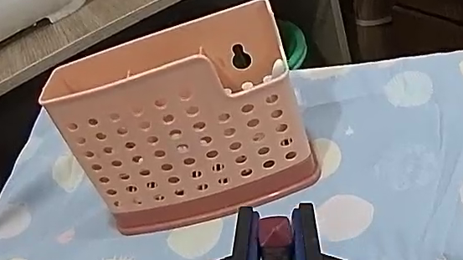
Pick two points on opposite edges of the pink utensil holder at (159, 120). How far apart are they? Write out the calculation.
Real size: about 15.8 cm
Opposite edges: (149, 36), (209, 218)
Size in pixels = sqrt((209 - 149)^2 + (218 - 36)^2) = 192 px
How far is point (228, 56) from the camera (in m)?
0.419
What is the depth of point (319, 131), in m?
0.468
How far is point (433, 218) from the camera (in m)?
0.354
